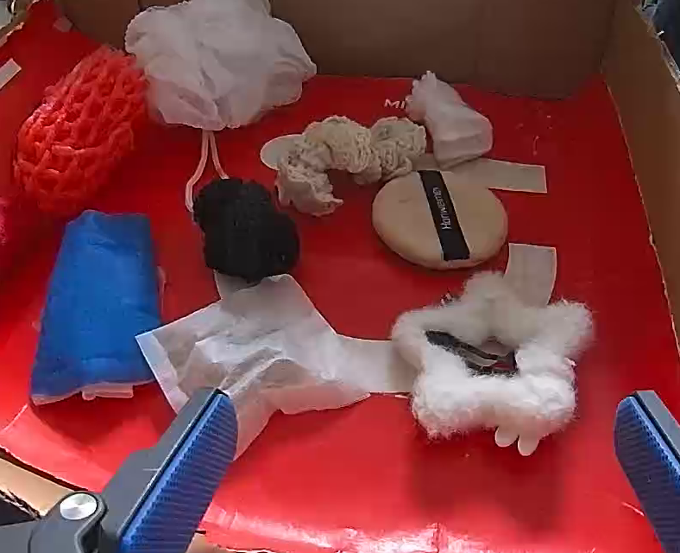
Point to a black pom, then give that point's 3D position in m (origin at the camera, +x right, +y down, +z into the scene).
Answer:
(246,227), at (-0.032, -0.016, 0.182)

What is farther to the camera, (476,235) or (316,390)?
(476,235)

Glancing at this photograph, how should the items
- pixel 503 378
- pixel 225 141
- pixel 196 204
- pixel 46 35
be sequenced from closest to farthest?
pixel 503 378, pixel 196 204, pixel 225 141, pixel 46 35

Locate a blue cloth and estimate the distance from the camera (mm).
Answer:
[98, 305], 174 mm

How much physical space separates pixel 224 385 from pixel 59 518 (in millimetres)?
85

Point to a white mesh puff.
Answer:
[216,49]

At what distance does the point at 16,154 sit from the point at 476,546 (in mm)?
233

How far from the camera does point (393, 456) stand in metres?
0.152

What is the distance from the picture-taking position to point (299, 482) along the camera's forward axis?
0.487ft

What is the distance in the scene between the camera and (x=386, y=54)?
0.914ft

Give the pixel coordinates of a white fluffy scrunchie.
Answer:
(496, 365)

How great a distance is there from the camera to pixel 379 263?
206mm

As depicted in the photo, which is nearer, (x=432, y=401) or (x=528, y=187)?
(x=432, y=401)

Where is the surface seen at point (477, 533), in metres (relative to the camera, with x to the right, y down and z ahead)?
(0.036, 0.072, 0.132)

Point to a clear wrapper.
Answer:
(253, 352)

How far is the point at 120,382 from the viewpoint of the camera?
0.161m

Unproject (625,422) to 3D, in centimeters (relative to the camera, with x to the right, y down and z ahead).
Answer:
(5.9, 3.2, 9.8)

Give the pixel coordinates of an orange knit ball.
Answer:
(80,127)

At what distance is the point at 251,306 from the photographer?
0.178 m

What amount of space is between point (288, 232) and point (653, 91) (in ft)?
0.489

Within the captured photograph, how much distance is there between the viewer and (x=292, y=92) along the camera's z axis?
253mm

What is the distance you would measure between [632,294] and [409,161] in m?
0.109

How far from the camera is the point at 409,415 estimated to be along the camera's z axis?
0.161 m
